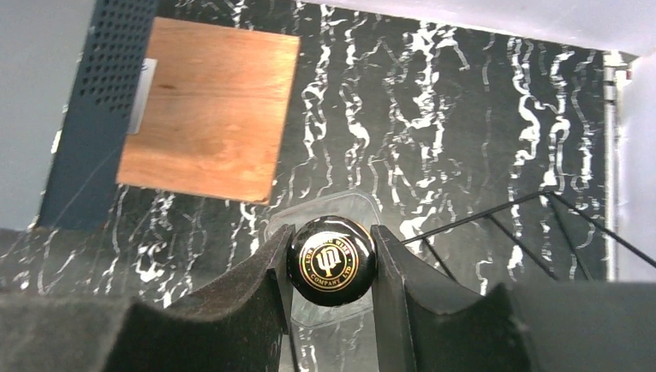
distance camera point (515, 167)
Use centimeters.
Depth: 45.3 cm.
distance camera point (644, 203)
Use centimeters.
Depth: 43.9 cm.
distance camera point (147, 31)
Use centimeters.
Depth: 18.8 cm.
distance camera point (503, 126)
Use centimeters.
Depth: 46.6 cm.
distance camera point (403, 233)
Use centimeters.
Depth: 43.5 cm.
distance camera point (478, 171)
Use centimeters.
Depth: 45.2 cm.
